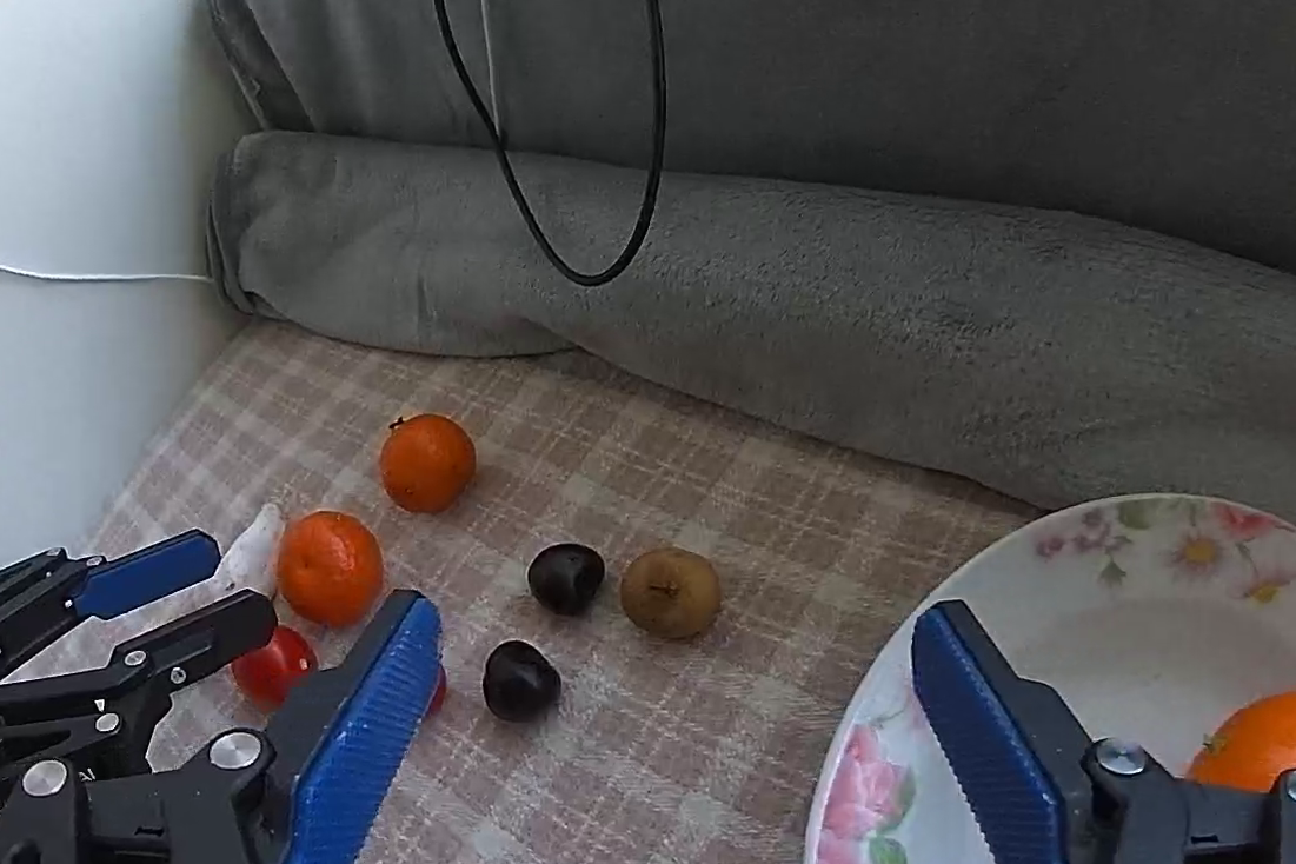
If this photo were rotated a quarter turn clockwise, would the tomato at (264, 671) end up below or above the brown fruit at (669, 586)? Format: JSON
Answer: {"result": "above"}
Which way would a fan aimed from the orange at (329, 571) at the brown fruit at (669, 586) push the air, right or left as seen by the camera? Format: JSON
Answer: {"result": "right"}
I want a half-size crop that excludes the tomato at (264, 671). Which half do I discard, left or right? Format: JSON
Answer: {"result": "left"}
